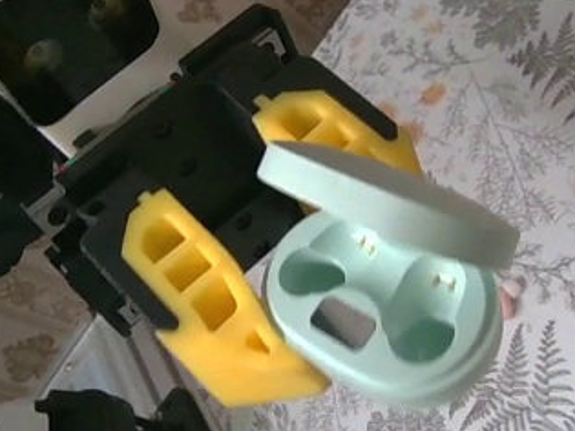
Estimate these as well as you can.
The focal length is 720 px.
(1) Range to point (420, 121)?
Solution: Roughly 0.555 metres
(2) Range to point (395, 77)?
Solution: Roughly 0.599 metres
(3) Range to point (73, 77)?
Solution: Roughly 0.174 metres
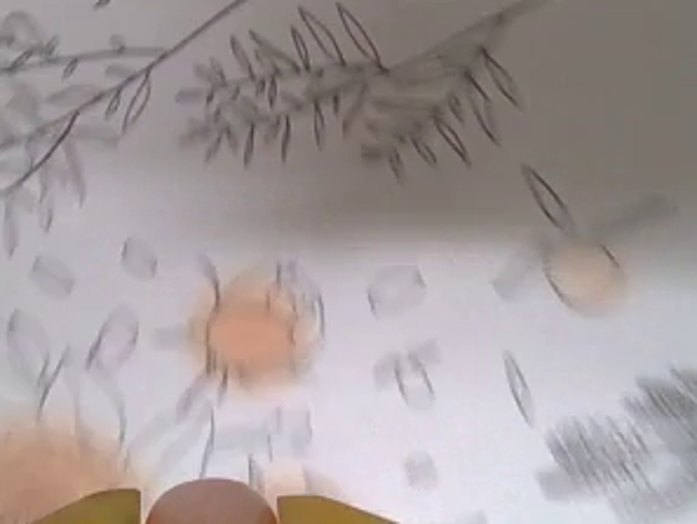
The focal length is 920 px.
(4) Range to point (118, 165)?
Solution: Roughly 0.139 metres
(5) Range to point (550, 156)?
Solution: Roughly 0.130 metres
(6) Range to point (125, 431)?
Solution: Roughly 0.149 metres
